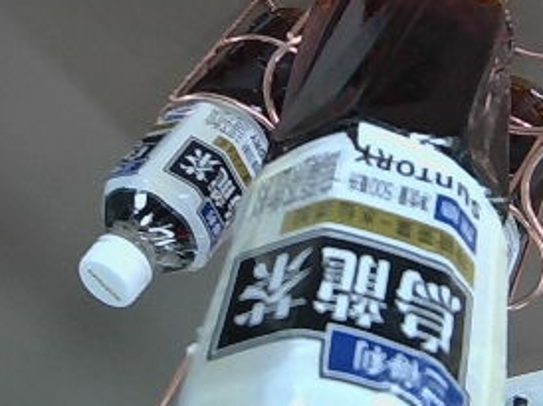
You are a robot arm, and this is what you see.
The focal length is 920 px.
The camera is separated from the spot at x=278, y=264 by 19.4 centimetres.
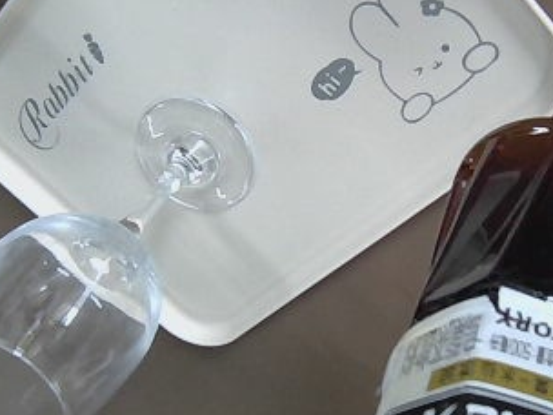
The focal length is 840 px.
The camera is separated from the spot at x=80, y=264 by 34.3 centimetres.
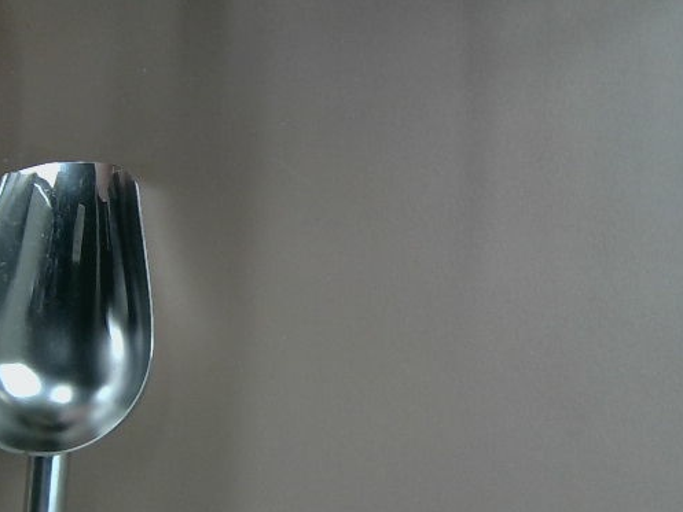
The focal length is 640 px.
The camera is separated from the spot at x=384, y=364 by 33.8 centimetres.
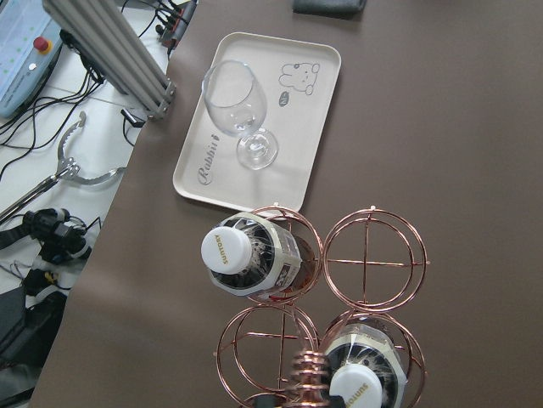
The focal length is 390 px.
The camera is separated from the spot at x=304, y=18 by 69.2 centimetres.
